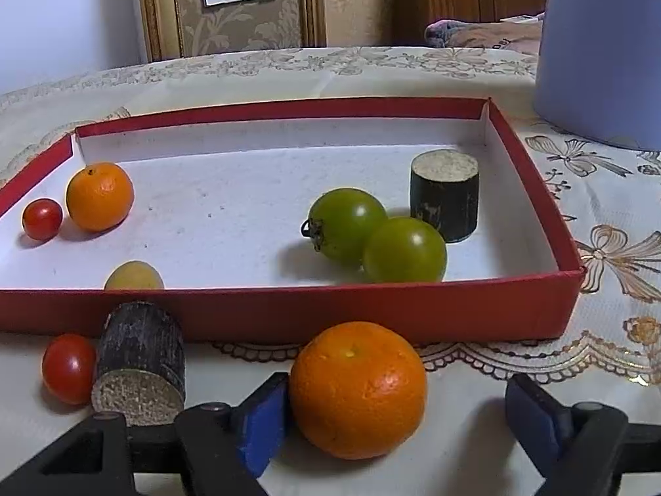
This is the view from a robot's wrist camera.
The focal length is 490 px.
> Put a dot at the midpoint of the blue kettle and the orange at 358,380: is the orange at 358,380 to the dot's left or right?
left
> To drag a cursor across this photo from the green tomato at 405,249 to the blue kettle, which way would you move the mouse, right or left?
right
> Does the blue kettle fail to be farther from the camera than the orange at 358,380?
no
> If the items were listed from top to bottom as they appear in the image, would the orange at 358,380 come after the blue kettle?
yes
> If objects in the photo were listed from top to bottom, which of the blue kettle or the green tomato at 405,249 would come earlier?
the blue kettle
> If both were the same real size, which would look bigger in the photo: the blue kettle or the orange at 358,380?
the orange
